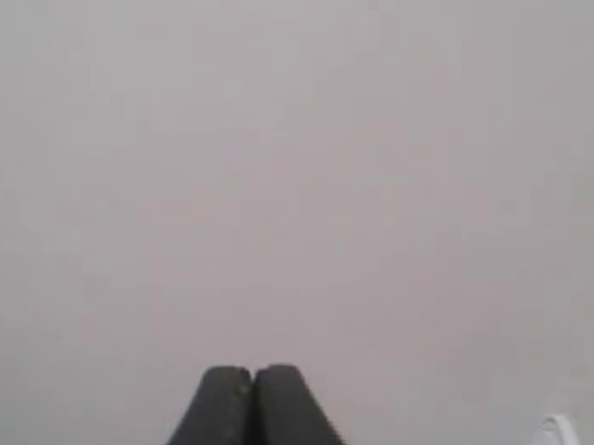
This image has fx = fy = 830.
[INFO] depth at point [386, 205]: 68.4 cm
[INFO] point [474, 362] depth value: 71.4 cm
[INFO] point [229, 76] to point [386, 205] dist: 16.5 cm
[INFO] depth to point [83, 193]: 69.2 cm
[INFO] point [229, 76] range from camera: 66.2 cm
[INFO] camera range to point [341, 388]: 72.7 cm
